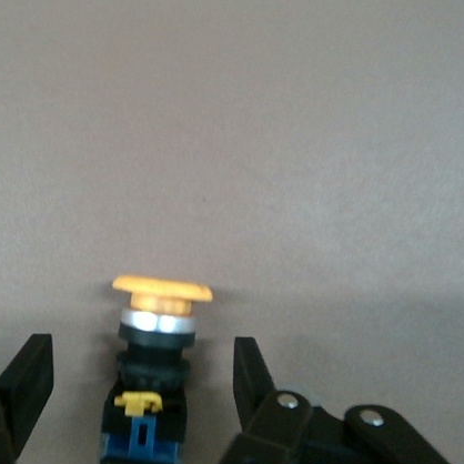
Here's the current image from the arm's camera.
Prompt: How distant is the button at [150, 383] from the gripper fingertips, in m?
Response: 0.014 meters away.

